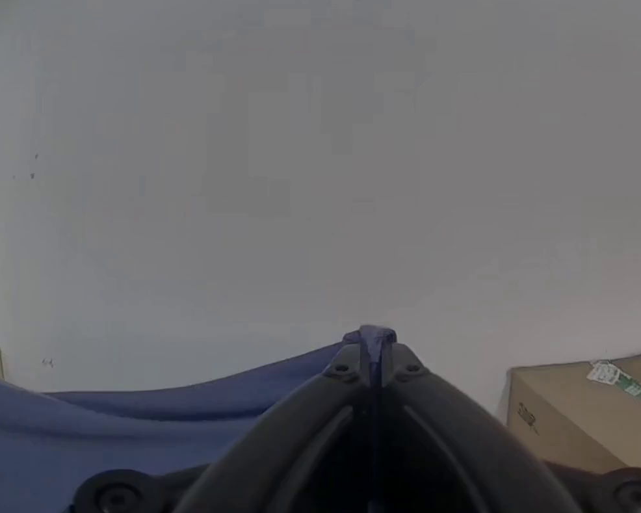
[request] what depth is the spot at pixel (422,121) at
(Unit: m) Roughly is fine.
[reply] 0.79
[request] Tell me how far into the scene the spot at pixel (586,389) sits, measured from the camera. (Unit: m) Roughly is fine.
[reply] 0.60
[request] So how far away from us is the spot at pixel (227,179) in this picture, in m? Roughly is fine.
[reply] 0.84
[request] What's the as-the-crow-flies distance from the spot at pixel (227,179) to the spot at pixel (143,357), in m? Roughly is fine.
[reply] 0.50
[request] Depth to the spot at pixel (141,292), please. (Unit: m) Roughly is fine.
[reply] 0.87
